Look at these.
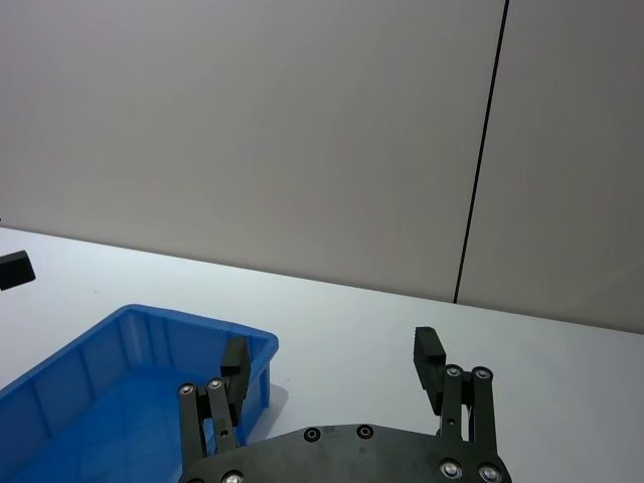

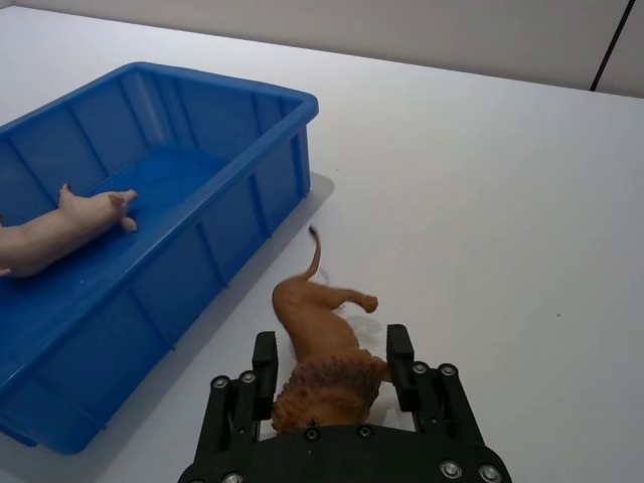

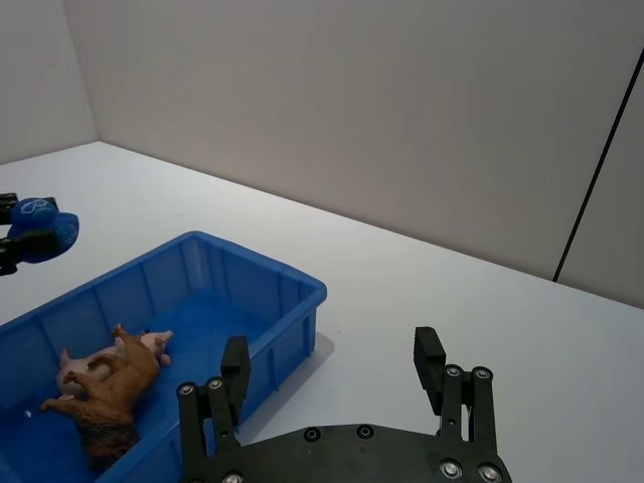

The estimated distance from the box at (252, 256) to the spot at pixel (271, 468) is 28.5 centimetres.
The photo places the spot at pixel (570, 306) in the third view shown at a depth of 42.3 centimetres.
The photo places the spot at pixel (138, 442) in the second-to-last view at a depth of 18.4 centimetres.
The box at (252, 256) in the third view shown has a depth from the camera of 38.2 centimetres.
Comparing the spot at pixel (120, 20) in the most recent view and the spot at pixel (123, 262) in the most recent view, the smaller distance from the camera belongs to the spot at pixel (123, 262) in the most recent view.
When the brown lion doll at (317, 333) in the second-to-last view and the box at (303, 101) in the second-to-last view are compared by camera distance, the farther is the box.
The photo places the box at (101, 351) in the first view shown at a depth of 37.7 centimetres.
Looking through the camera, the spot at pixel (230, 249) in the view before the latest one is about 23.4 centimetres away.
